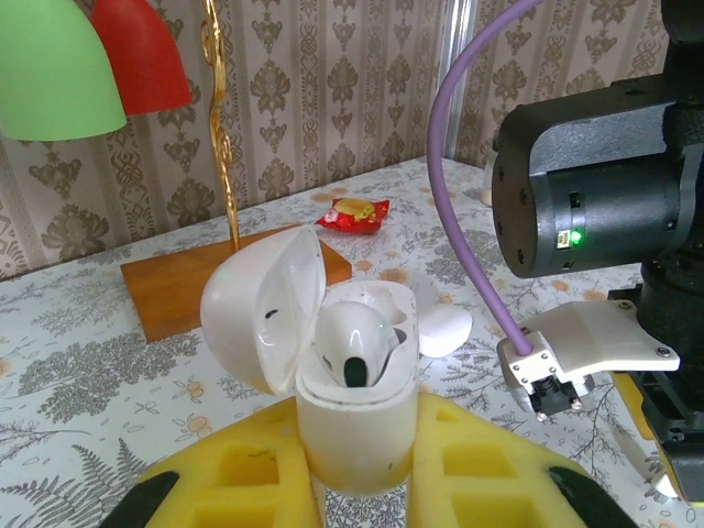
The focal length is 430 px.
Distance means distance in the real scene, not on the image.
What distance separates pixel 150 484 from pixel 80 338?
375mm

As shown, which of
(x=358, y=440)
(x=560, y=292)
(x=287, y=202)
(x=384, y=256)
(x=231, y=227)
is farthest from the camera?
(x=287, y=202)

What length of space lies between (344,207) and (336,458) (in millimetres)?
519

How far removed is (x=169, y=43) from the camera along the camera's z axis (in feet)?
1.337

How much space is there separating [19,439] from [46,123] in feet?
0.706

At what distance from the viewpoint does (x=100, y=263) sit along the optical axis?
477mm

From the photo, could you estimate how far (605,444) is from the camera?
0.297 meters

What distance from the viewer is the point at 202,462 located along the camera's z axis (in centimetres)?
6.4

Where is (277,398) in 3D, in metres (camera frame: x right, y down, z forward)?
(-0.058, 0.100, 0.320)

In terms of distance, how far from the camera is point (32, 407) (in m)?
0.305

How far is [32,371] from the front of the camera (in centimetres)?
33.5

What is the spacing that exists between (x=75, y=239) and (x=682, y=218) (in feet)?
1.824

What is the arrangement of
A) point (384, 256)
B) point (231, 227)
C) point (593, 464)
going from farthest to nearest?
point (384, 256) → point (231, 227) → point (593, 464)

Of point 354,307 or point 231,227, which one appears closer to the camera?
point 354,307

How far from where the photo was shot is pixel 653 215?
15.5 cm

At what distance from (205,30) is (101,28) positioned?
0.116 metres

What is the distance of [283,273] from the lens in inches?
3.09

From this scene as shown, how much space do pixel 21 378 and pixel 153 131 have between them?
0.308m

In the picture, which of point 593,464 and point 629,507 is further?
point 593,464

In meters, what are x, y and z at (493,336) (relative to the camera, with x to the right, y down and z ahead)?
(0.127, 0.066, 0.395)

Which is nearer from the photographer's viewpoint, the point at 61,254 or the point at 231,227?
the point at 231,227

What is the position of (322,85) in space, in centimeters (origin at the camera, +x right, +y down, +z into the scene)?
(-5.1, -27.9, 66.5)

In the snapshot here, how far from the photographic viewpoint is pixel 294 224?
22.71 inches
